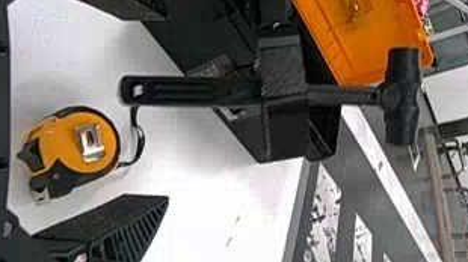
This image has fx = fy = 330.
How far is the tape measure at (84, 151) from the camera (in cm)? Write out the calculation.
Physical size ≈ 7.1 cm
Endpoints: (65, 109), (97, 178)
Apparent size = √((97 − 65)² + (178 − 109)²) = 76 px
Depth = focal length × physical size / apparent size = 330 × 7.1 / 76 = 30.8 cm
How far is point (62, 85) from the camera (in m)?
0.34
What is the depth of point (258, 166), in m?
0.60
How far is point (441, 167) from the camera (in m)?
8.44
